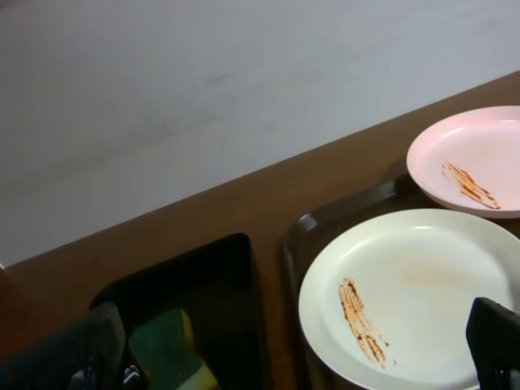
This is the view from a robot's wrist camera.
Query: If I poke the wet tray seen at <397, 195> on its left side, will it slide toward the centre of the photo?
Result: no
Query: If the arm reached for the image centre instead of the white plate seen at <428, 259>, which way would it need to shift to reach the white plate seen at <428, 259>, right or left?
Result: right
Query: Does the part of the wet tray seen at <397, 195> fall inside the right half of the frame?
Result: yes
